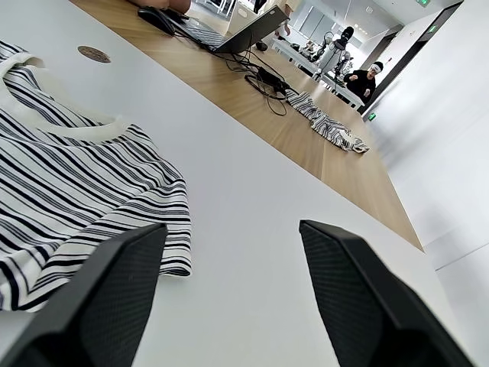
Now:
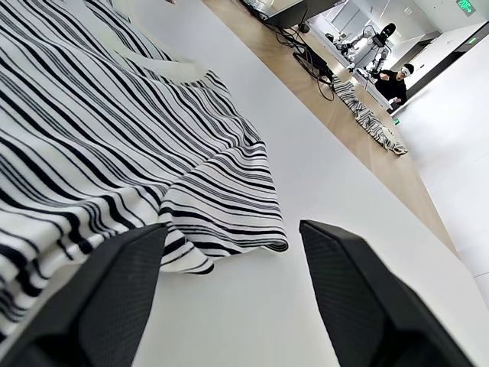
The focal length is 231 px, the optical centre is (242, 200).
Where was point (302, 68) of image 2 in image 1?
[253, 89]
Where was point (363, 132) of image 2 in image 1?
[319, 139]
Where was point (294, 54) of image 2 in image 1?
[246, 77]
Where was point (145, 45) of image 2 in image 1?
[68, 117]
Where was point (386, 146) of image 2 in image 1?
[344, 147]
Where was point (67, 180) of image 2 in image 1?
out of view
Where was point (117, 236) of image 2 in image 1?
on the gripper
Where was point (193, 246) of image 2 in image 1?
hidden
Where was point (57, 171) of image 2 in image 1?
out of view
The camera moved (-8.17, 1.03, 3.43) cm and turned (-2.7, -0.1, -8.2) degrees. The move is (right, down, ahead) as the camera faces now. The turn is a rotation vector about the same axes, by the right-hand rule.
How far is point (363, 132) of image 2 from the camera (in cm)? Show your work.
In image 1: (319, 139)
Lens distortion: small
With the camera's turn undone = (319, 139) rotated by (2.7, 0.1, 8.2) degrees = (329, 139)
Parallax in x = 329 - 363 = -34 px
Pixels from centre = 329 - 242 = 87 px
Depth = (focal length * move right - pixels from centre * move ahead) / parallax = (231 * (-8.17) - 87 * 3.43) / (-34) = (-1887.27 - 298.41) / (-34) = -2185.68 / (-34) = 64.3 cm
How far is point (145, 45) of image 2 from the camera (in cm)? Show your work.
In image 1: (68, 117)
Lens distortion: small
With the camera's turn undone = (68, 117) rotated by (2.7, 0.1, 8.2) degrees = (80, 80)
Parallax in x = 80 - 145 = -65 px
Pixels from centre = 80 - 242 = -162 px
Depth = (focal length * move right - pixels from centre * move ahead) / parallax = (231 * (-8.17) - (-162) * 3.43) / (-65) = (-1887.27 - (-555.66)) / (-65) = -1331.61 / (-65) = 20.5 cm
